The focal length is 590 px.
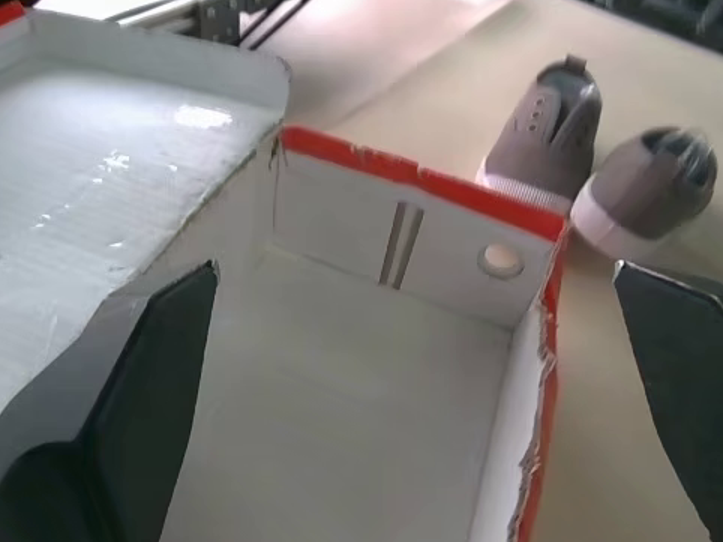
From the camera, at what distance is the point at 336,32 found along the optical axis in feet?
1.75

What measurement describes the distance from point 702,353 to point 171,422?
0.231 feet

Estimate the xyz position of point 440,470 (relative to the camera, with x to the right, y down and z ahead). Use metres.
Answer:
(0.035, 0.087, 0.260)

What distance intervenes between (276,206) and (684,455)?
262 mm

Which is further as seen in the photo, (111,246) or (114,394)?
(111,246)

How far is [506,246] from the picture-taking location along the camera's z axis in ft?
0.93

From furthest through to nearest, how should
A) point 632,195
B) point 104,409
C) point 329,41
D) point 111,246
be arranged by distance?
point 329,41 → point 632,195 → point 111,246 → point 104,409

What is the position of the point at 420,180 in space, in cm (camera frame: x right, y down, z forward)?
(2.8, -4.3, 28.0)

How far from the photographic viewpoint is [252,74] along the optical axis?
0.931 ft

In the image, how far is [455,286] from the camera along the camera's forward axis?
1.018 feet

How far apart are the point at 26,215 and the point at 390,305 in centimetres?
17.7

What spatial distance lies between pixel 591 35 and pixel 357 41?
0.27 m

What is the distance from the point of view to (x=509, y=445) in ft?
0.72

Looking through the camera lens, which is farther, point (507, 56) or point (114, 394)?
point (507, 56)

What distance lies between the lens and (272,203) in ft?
1.02

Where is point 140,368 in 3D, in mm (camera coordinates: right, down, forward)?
(-27, 12, 72)

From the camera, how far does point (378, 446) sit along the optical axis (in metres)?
0.26

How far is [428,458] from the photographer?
0.26 metres

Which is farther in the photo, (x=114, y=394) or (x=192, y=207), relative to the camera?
(x=192, y=207)

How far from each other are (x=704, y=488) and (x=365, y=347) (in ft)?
0.75

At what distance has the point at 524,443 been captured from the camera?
0.622ft

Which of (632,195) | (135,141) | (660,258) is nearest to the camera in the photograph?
(135,141)

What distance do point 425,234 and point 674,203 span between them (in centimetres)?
14.3
